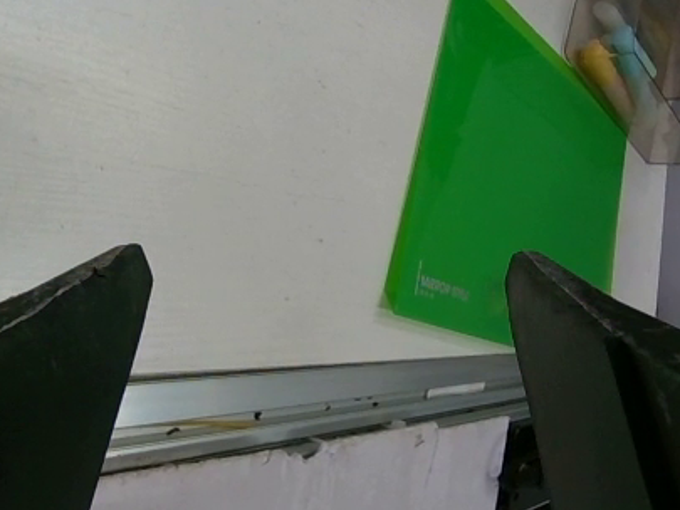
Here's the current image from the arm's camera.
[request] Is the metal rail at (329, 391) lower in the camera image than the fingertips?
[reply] yes
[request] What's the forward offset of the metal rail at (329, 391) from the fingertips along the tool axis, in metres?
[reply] 0.070
